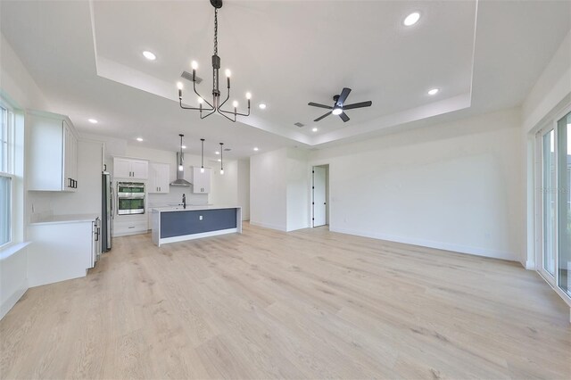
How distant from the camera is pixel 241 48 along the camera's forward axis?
2.50 metres

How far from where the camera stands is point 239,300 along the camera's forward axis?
2.33 meters

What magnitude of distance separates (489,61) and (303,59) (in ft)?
7.31

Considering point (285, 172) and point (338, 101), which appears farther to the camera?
point (285, 172)

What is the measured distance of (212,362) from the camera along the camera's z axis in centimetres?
147

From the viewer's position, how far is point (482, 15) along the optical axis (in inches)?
69.1

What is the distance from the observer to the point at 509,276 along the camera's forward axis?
2.95m

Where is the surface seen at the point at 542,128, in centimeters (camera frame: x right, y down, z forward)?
(392, -93, 300)

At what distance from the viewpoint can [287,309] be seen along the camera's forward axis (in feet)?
7.07

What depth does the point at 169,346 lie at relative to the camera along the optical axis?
162 centimetres

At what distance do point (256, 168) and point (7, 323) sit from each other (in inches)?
254

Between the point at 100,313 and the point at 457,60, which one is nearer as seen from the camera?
the point at 100,313

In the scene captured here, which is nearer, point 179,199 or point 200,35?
point 200,35

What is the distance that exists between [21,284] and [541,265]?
7.26m

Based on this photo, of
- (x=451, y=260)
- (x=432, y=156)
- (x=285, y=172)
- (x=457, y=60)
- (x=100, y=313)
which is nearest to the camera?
(x=100, y=313)

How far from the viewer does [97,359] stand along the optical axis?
149 cm

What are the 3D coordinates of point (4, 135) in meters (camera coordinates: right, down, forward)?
(-3.39, -0.66, 2.37)

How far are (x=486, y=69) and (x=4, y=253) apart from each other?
604cm

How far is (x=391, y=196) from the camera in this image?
205 inches

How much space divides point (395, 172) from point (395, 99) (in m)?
1.97

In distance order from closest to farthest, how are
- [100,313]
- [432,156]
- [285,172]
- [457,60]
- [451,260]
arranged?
1. [100,313]
2. [457,60]
3. [451,260]
4. [432,156]
5. [285,172]

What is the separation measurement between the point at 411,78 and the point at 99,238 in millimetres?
6259

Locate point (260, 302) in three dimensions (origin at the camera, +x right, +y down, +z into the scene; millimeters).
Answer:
(-285, 1310, 2275)
